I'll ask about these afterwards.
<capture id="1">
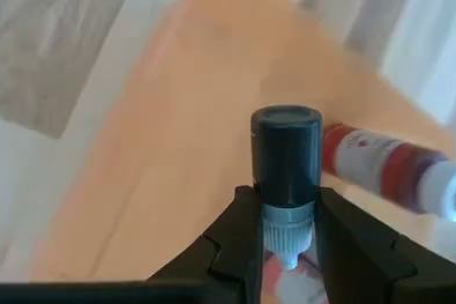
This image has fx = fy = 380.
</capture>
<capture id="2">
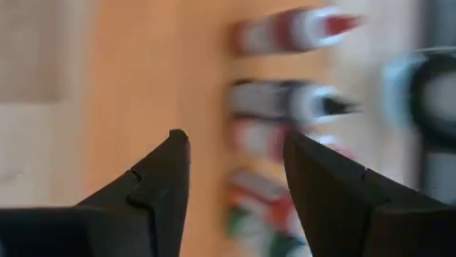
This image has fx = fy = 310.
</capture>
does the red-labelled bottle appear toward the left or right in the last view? right
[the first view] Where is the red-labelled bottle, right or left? right
